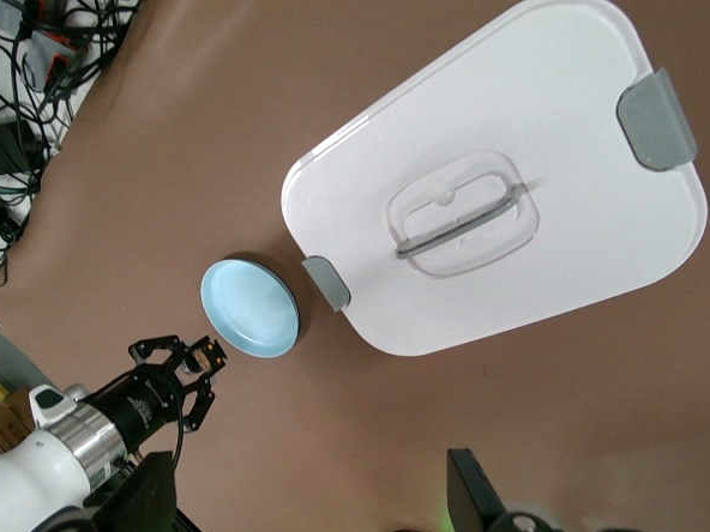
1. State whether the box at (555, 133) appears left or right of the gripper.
right
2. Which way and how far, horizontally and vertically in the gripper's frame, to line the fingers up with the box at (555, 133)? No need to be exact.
right: 0.17m / up: 0.15m
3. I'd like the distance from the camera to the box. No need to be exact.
approx. 0.34m
